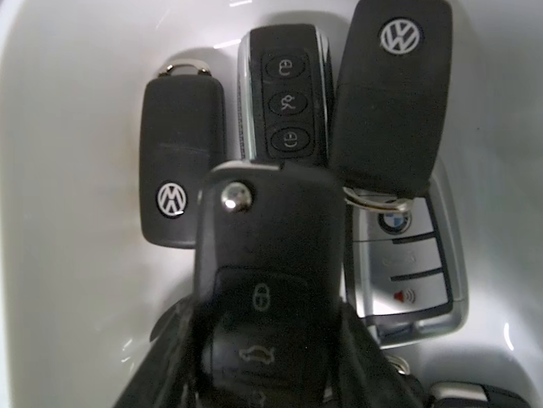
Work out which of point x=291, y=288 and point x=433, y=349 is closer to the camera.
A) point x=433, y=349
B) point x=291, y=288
B
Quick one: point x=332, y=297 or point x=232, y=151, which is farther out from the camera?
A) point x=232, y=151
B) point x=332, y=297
A
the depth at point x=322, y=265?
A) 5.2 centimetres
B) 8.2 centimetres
B
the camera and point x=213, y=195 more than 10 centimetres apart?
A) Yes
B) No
B
